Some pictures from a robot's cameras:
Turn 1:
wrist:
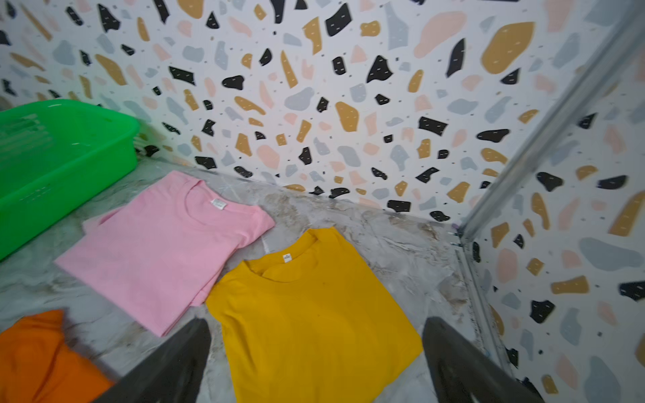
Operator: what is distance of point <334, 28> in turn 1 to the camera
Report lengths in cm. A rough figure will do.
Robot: About 36 centimetres from the camera.
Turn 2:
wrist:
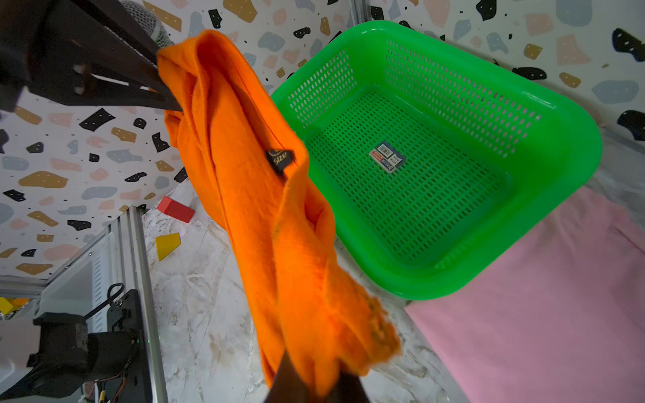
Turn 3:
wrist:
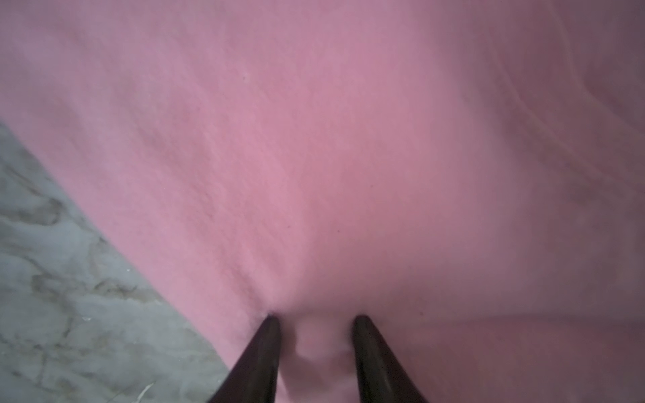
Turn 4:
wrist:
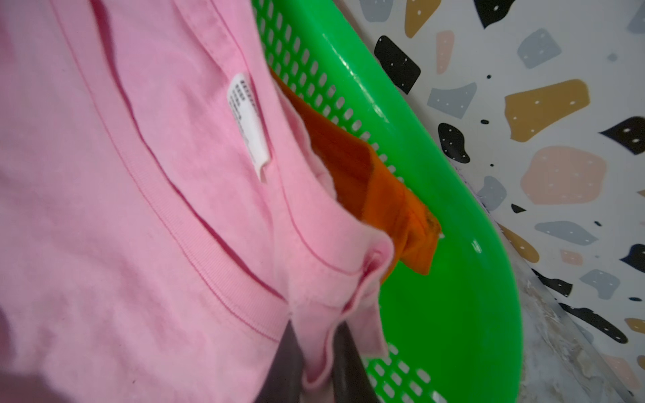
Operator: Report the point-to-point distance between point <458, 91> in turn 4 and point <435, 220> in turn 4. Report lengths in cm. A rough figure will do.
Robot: Straight line: 16 centimetres.
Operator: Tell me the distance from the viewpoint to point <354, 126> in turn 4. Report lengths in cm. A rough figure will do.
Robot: Approximately 12 centimetres.
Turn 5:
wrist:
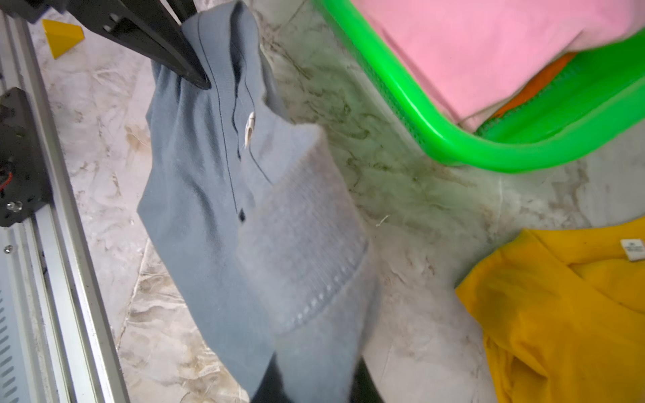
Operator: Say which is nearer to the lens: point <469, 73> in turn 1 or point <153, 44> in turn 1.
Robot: point <469, 73> in turn 1
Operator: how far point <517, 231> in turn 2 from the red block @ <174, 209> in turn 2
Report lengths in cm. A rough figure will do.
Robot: My estimate is 53 centimetres.
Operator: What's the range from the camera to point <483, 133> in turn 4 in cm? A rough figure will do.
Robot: Looks like 22 centimetres.
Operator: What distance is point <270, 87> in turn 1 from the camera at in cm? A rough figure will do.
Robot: Close to 44 centimetres.
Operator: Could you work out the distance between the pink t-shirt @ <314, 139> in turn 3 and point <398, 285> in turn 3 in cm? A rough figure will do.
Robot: About 7 centimetres.
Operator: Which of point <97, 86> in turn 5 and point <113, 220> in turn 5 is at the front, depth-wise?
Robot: Point <113, 220> in turn 5 is closer to the camera.
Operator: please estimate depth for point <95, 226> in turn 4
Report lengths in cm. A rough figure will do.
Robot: 10 centimetres or so.
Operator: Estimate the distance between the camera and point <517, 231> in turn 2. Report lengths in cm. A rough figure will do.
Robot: Maybe 20 centimetres.
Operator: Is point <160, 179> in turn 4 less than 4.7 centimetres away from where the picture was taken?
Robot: no
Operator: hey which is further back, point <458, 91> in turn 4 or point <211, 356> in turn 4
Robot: Point <458, 91> in turn 4 sits farther back.
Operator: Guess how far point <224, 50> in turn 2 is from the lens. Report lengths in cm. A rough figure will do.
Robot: The depth is 14 centimetres.
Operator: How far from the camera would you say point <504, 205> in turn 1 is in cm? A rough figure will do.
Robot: Estimated at 47 centimetres.
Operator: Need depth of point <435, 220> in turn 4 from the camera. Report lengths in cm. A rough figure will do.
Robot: Estimated at 11 centimetres.
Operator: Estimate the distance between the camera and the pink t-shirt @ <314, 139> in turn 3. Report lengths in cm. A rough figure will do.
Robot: Roughly 9 centimetres.
